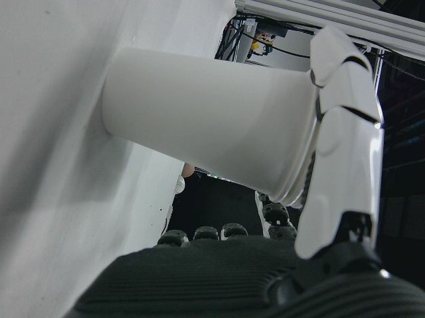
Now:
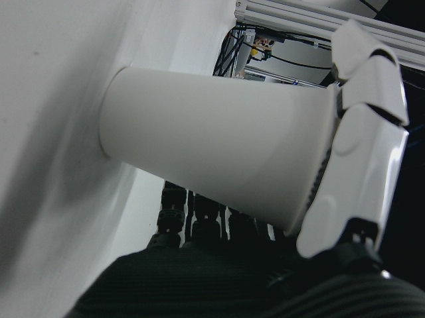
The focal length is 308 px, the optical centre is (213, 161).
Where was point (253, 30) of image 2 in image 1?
[253, 19]
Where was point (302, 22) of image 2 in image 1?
[302, 11]
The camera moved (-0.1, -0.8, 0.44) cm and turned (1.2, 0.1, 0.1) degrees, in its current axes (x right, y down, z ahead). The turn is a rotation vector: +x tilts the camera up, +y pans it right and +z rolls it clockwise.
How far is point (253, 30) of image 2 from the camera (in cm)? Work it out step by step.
Same point in image 1: (253, 19)
Lens distortion: small
With the camera's turn undone = (253, 19) rotated by (-1.2, -0.1, -0.1) degrees = (252, 27)
Parallax in y = 27 - 30 = -3 px, too small to triangulate
Estimated depth ≈ 62.2 cm
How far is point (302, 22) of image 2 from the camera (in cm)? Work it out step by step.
Same point in image 1: (302, 11)
Lens distortion: small
With the camera's turn undone = (302, 11) rotated by (-1.2, -0.1, -0.1) degrees = (300, 19)
Parallax in y = 19 - 22 = -3 px, too small to triangulate
Estimated depth ≈ 58.3 cm
